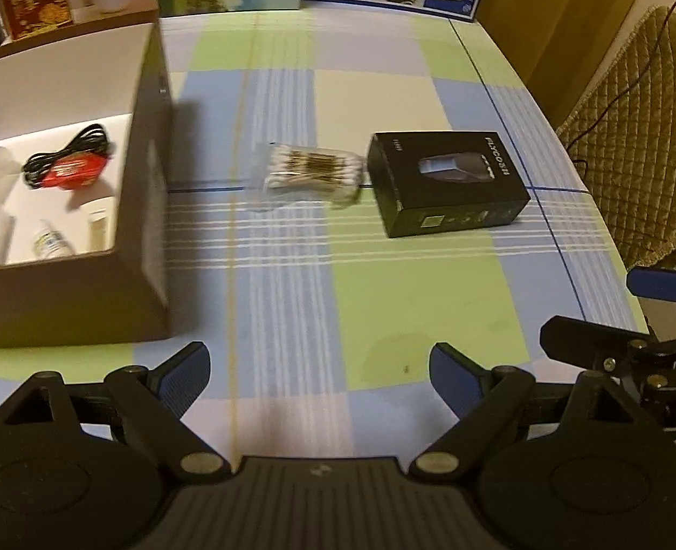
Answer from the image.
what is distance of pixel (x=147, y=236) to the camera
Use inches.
8.6 in.
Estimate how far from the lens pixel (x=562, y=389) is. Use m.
0.087 m.
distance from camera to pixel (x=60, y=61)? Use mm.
262 mm.
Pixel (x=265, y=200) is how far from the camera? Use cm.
32.3 cm.
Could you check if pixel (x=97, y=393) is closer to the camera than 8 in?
Yes.
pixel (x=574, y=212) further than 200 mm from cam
Yes.
